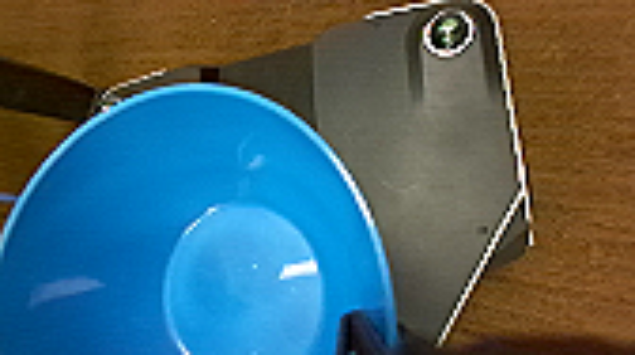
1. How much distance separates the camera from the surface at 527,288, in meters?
I'd estimate 0.498 m.
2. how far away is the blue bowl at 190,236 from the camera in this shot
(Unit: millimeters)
Maybe 198 mm.
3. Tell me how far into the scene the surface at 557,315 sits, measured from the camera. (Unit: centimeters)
Its depth is about 52.7 cm.
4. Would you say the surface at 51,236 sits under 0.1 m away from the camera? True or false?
false
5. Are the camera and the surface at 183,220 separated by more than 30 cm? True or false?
false
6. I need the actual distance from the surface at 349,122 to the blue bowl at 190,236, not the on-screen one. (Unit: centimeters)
Close to 28.4 cm.
